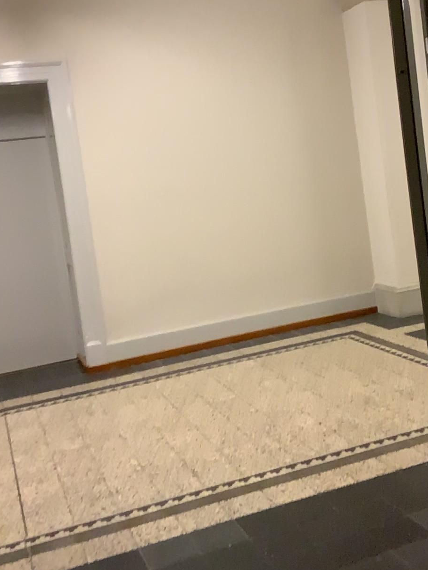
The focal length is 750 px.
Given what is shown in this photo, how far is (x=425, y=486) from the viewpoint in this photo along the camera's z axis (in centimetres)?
327

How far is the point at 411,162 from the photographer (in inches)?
95.4

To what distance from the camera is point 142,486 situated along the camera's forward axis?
12.3 feet

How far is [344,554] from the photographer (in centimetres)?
282

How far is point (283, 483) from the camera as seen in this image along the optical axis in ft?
11.7

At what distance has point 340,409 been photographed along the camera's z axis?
439 centimetres

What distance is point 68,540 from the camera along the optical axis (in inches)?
130

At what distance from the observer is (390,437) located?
387cm

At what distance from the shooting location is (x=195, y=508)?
3.43 metres
